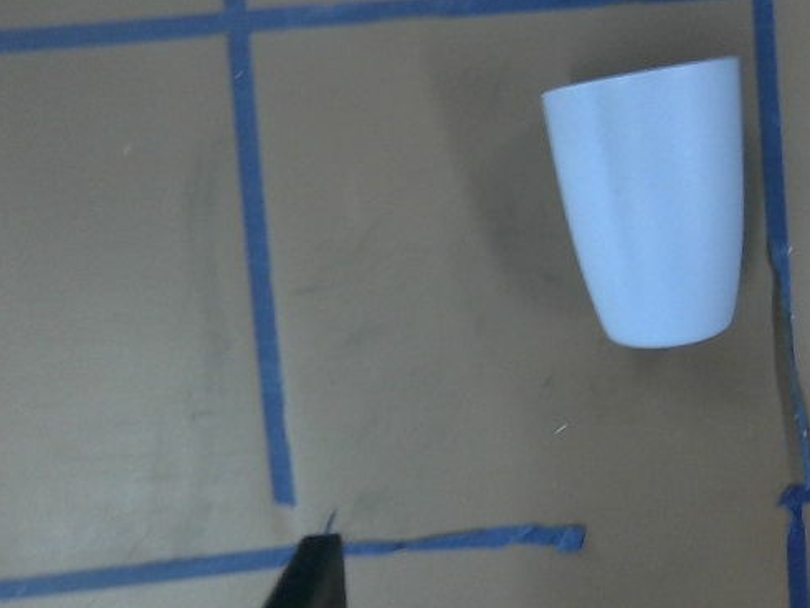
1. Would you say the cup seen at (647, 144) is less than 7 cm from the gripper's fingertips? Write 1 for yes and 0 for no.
0
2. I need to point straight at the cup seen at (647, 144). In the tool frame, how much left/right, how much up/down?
right 3.5 cm, then up 9.1 cm
